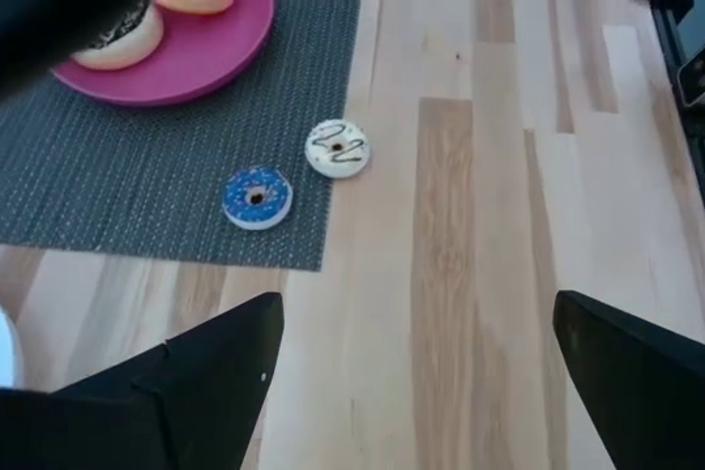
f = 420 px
Which 3D move takes the tiny blue donut at (x=257, y=189) to the tiny cream donut at (x=336, y=142), stated as camera left/right, up/down and forward/back distances?
right 2.2 inches, then up 1.5 inches, then forward 0.7 inches
Based on the image, is the tiny cream donut at (x=336, y=142) more than 4 inches across? (Y/N)
N
With the gripper fingers opening to 4 inches, is the tiny blue donut at (x=257, y=189) too wide to fit between them? (Y/N)
N
